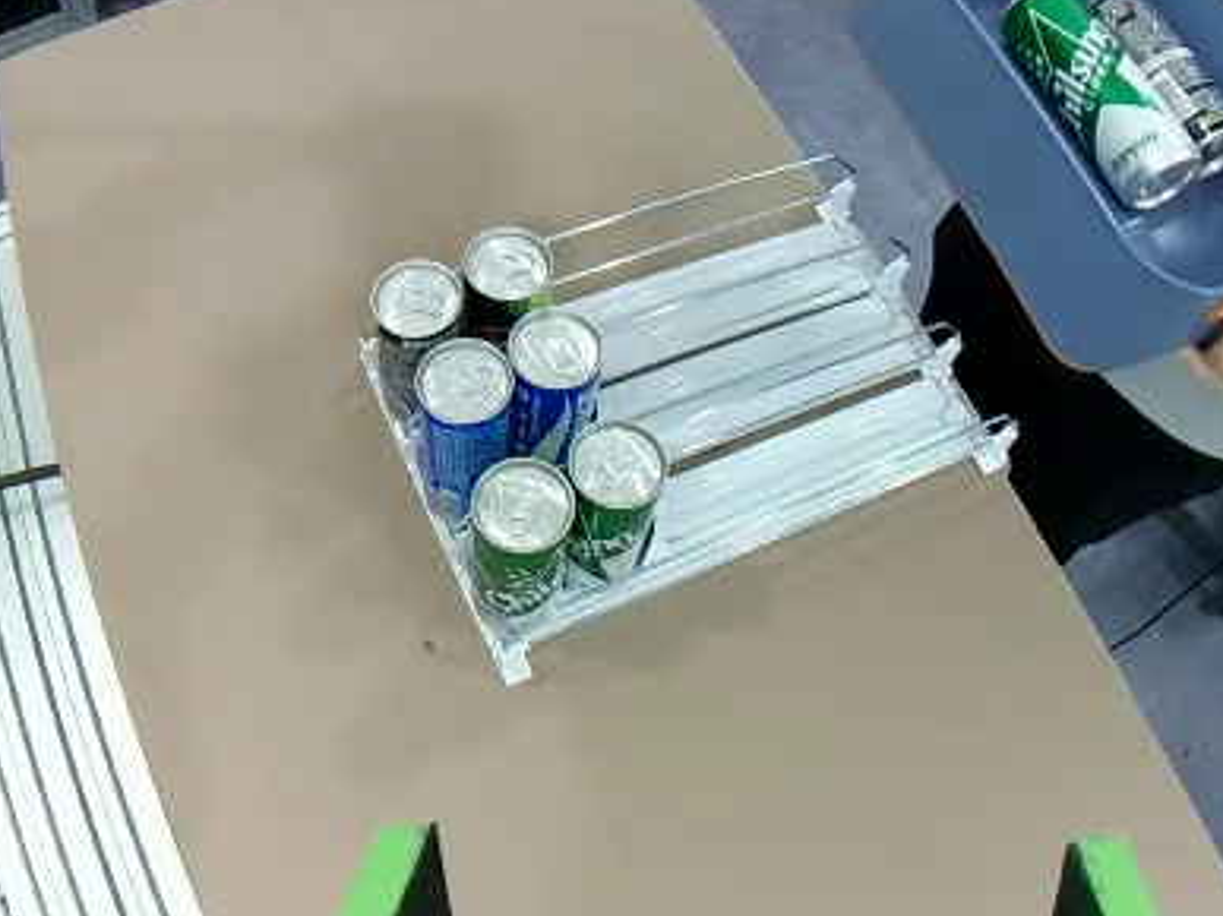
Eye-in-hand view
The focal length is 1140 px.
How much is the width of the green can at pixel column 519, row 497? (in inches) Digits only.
1.9
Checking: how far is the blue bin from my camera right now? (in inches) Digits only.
19.4
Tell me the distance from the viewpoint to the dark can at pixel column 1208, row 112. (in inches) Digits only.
22.0
